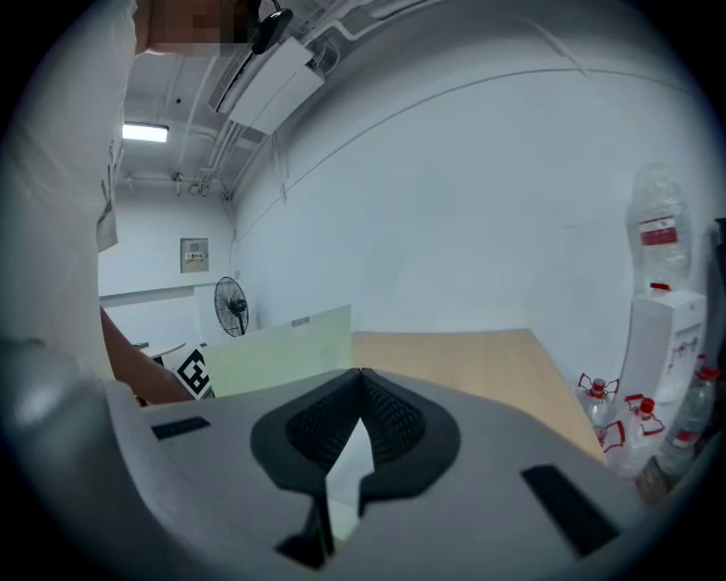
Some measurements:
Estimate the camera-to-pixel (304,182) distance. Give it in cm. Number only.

138

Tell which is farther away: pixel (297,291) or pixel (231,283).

pixel (231,283)

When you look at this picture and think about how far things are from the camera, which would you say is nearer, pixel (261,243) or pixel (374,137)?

pixel (374,137)

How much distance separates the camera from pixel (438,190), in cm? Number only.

78

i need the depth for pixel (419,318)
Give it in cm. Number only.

91

